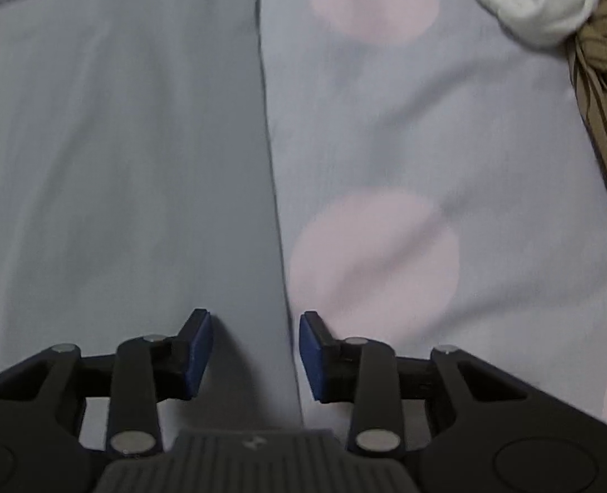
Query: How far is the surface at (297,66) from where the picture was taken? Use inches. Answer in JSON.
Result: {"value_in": 7.6}
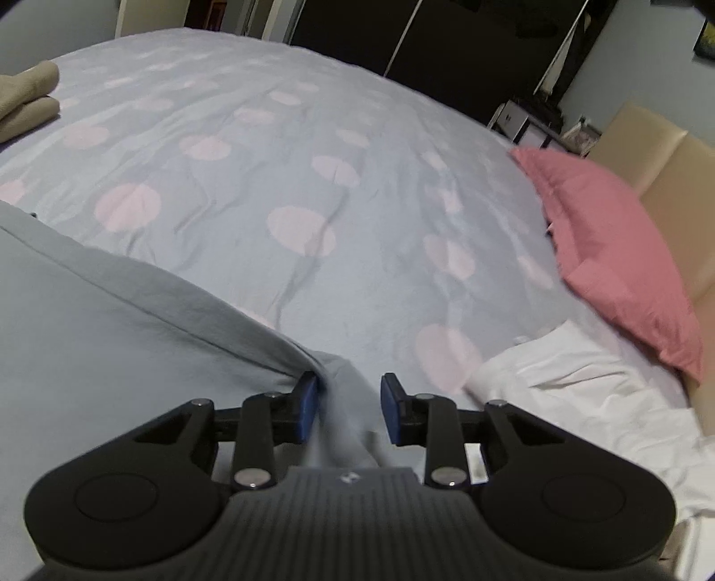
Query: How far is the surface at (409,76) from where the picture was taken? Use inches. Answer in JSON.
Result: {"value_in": 67.4}
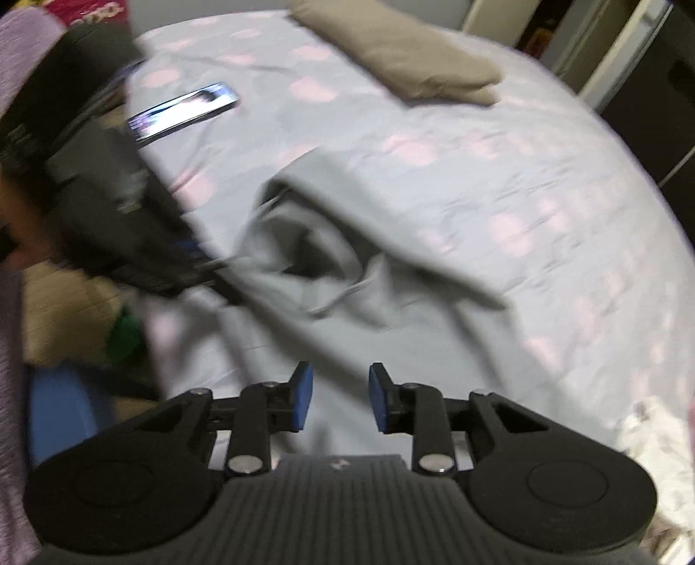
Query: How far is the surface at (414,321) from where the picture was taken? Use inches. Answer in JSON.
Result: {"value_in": 12.1}
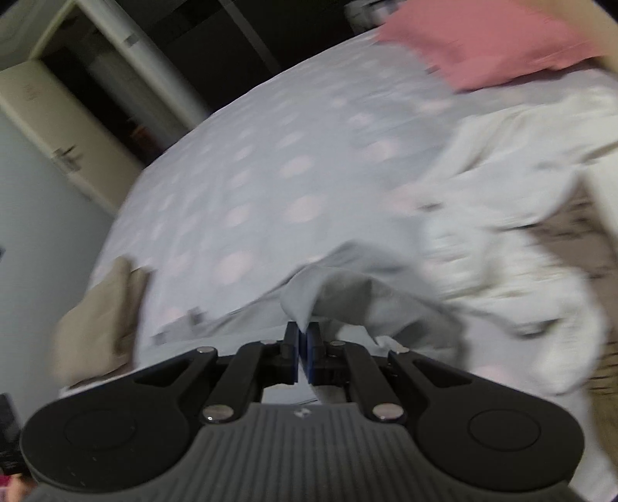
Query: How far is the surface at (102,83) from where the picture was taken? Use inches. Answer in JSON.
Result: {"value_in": 95.6}
